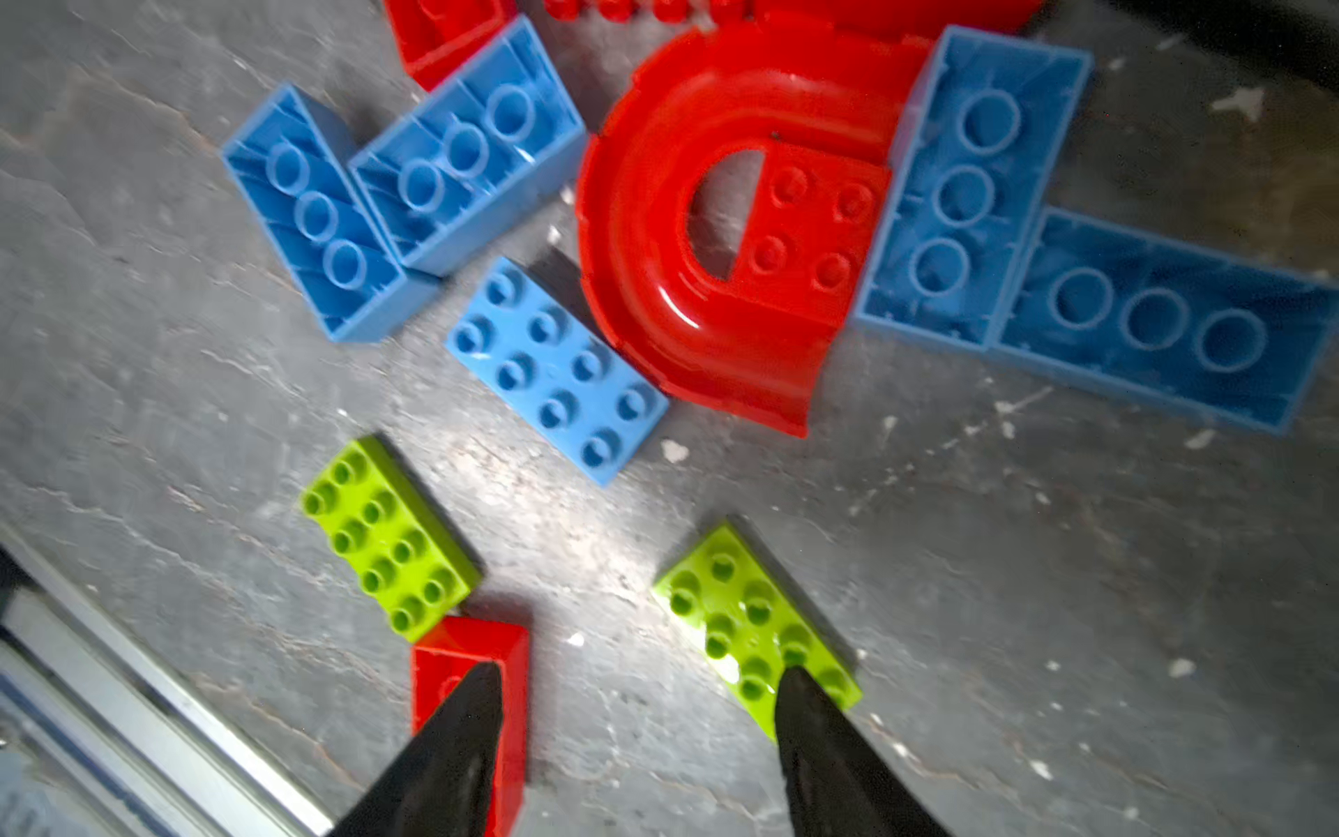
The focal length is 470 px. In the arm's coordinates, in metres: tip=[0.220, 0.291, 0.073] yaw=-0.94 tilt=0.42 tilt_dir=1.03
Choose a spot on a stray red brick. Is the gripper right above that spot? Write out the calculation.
Stray red brick: at (471, 646)
Going straight down, the gripper lands at: (666, 574)
Error right in the picture ~ -0.060 m
Error up in the picture ~ -0.021 m
Picture right, in the arm's axes = (cos(yaw), sin(yaw)) = (cos(-0.94), sin(-0.94)) = (0.590, -0.808)
Picture up, in the arm's axes = (-sin(yaw), cos(yaw)) = (0.808, 0.590)
Move = error right * picture right + error up * picture up = -0.060 * (0.590, -0.808) + (-0.021) * (0.808, 0.590) = (-0.052, 0.036) m
Goal = tip + move = (0.220, 0.291) + (-0.052, 0.036) = (0.168, 0.327) m
Length of the move = sqrt((-0.052)**2 + 0.036**2) = 0.063 m
Lined up (within 0.02 m)? 0.063 >= 0.02, so no
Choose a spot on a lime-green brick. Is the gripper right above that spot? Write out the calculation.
Lime-green brick: at (747, 623)
Going straight down, the gripper lands at: (666, 574)
Error right in the picture ~ 0.025 m
Error up in the picture ~ -0.010 m
Picture right, in the arm's axes = (cos(yaw), sin(yaw)) = (cos(-0.94), sin(-0.94)) = (0.590, -0.808)
Picture up, in the arm's axes = (-sin(yaw), cos(yaw)) = (0.808, 0.590)
Move = error right * picture right + error up * picture up = 0.025 * (0.590, -0.808) + (-0.010) * (0.808, 0.590) = (0.007, -0.026) m
Goal = tip + move = (0.220, 0.291) + (0.007, -0.026) = (0.227, 0.265) m
Length of the move = sqrt(0.007**2 + (-0.026)**2) = 0.027 m
Lined up (within 0.02 m)? 0.027 >= 0.02, so no
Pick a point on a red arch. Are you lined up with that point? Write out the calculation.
Red arch: at (724, 239)
Going straight down, the gripper lands at: (666, 574)
Error right in the picture ~ 0.017 m
Error up in the picture ~ 0.098 m
Picture right, in the arm's axes = (cos(yaw), sin(yaw)) = (cos(-0.94), sin(-0.94)) = (0.590, -0.808)
Picture up, in the arm's axes = (-sin(yaw), cos(yaw)) = (0.808, 0.590)
Move = error right * picture right + error up * picture up = 0.017 * (0.590, -0.808) + 0.098 * (0.808, 0.590) = (0.089, 0.044) m
Goal = tip + move = (0.220, 0.291) + (0.089, 0.044) = (0.309, 0.335) m
Length of the move = sqrt(0.089**2 + 0.044**2) = 0.099 m
Lined up (within 0.02 m)? 0.099 >= 0.02, so no
